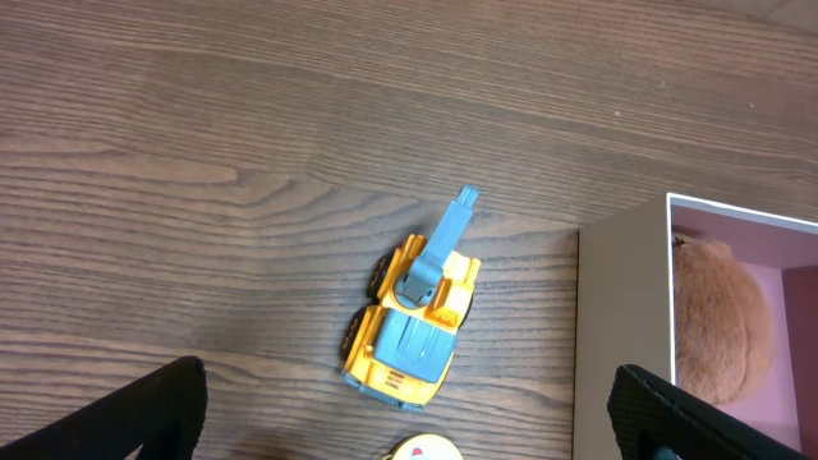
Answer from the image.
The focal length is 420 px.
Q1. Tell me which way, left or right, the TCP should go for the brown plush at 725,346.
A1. right

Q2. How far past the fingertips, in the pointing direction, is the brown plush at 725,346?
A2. approximately 11.8 cm

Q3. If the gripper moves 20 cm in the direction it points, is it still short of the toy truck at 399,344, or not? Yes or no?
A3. no

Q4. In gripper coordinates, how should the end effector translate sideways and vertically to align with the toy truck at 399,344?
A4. left by 0.6 cm, down by 7.5 cm

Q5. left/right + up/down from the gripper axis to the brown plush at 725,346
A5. right by 18.6 cm, down by 9.6 cm

